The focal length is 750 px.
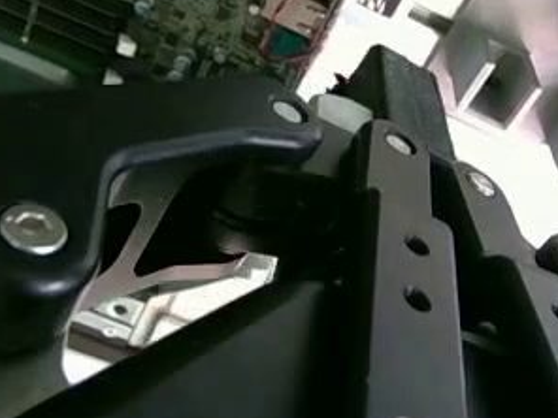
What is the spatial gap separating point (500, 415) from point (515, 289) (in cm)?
1.8

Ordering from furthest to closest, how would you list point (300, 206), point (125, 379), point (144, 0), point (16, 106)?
point (144, 0) → point (300, 206) → point (16, 106) → point (125, 379)

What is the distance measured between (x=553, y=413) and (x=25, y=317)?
5.4 cm

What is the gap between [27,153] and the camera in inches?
3.29

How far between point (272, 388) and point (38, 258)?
0.025 meters

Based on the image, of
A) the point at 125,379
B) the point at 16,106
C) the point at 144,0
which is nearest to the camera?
the point at 125,379

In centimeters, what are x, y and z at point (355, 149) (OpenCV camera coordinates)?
(1.2, -0.9, 11.8)

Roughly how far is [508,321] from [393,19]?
4.42 inches

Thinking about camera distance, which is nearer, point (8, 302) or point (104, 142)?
point (8, 302)

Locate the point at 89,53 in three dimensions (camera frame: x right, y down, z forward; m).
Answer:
(-0.091, -0.076, 0.365)

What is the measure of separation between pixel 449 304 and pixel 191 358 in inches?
1.20

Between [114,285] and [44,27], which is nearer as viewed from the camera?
[114,285]

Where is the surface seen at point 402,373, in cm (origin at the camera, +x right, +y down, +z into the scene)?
(1.2, 1.6, 7.2)

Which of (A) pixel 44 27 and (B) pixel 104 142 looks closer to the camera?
(B) pixel 104 142

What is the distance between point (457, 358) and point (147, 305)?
0.637ft

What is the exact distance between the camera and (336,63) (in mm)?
196

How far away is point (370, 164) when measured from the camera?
0.106 metres

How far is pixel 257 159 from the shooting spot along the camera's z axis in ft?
0.348

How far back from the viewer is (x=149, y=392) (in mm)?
68

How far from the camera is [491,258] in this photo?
10.3 cm

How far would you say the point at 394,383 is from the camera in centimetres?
7.0

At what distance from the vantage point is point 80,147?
88mm

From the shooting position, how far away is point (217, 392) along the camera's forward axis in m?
0.070
